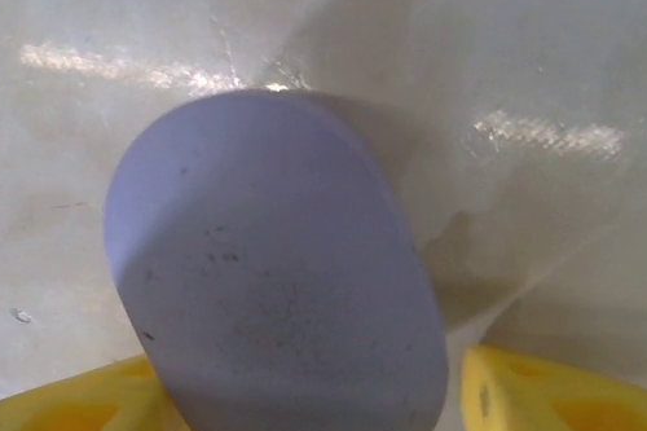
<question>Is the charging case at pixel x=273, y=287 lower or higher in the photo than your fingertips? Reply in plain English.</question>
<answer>In the photo, the charging case at pixel x=273, y=287 appears higher than the fingertips.</answer>
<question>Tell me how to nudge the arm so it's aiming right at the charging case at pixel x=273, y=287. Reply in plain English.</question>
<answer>0.008 m left and 0.029 m up, roughly.</answer>
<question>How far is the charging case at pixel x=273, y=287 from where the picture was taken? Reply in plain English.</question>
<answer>Around 0.068 m.</answer>
